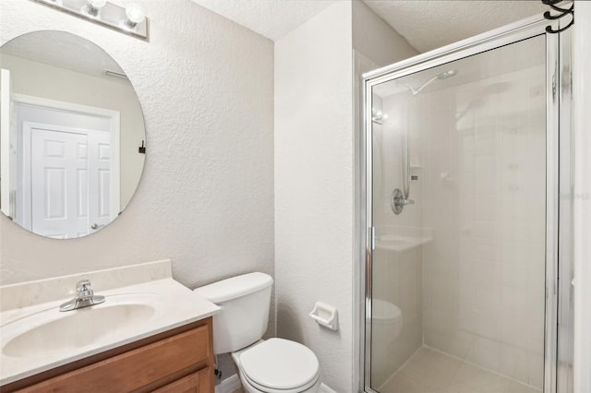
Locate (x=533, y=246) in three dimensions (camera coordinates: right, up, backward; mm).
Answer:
(1249, -264, -1497)

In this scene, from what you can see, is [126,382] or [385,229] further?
[385,229]

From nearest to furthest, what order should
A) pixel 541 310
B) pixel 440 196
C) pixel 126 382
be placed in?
pixel 126 382, pixel 541 310, pixel 440 196

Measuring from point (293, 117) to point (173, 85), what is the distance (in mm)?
738

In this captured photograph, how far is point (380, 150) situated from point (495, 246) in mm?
995

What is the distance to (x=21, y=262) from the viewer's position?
1.15 meters

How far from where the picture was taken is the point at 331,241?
169 cm

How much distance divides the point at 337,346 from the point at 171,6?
2101mm

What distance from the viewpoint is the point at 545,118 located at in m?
1.11

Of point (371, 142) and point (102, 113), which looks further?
point (371, 142)

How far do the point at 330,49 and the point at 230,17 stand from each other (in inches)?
25.4

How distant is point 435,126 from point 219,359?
1.95m

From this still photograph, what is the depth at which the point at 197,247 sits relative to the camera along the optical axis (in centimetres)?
164

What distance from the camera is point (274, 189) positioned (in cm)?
203

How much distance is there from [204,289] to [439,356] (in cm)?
166

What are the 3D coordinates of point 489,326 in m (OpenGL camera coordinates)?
(1.30, -0.86, -1.90)

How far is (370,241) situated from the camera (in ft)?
5.34

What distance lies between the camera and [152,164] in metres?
1.48

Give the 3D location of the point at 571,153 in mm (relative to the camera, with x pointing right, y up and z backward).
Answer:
(941, 147, -974)

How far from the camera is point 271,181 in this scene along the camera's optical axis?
6.64ft

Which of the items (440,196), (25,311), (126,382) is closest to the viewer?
(126,382)

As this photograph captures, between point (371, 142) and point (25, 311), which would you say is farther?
point (371, 142)

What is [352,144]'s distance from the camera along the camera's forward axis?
1580 mm
